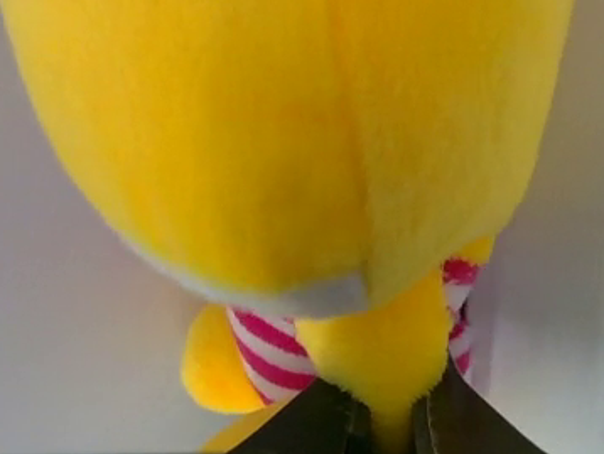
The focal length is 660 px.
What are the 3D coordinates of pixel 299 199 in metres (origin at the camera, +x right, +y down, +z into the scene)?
(0.000, -0.003, 0.084)

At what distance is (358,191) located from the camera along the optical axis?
0.084 meters

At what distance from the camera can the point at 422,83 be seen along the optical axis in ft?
0.266

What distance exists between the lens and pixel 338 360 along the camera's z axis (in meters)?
0.100

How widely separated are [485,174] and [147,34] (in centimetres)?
4.7

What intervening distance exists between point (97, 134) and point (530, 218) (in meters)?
0.091

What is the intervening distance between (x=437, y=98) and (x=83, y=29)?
4.2 centimetres

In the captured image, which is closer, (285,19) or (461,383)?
(285,19)

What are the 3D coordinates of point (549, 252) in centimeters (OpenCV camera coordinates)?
(5.3, 0.5, 13.6)

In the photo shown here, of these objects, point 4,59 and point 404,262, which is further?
point 4,59

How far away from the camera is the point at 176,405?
0.612ft

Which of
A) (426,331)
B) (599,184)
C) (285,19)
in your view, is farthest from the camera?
(599,184)

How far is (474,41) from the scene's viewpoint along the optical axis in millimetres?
80

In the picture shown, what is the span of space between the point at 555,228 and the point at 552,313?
20 millimetres

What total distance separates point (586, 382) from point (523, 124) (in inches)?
3.00

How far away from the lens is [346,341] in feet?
0.322

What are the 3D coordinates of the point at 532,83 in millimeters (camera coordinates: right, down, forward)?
(32, -20, 88)

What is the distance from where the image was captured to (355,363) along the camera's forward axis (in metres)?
0.099

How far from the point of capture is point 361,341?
98 mm

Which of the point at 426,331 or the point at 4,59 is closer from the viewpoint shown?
the point at 426,331

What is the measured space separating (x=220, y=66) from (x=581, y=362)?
10.5cm

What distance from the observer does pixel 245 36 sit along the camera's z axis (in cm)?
7.5

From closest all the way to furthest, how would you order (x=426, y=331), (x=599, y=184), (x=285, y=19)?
(x=285, y=19) < (x=426, y=331) < (x=599, y=184)
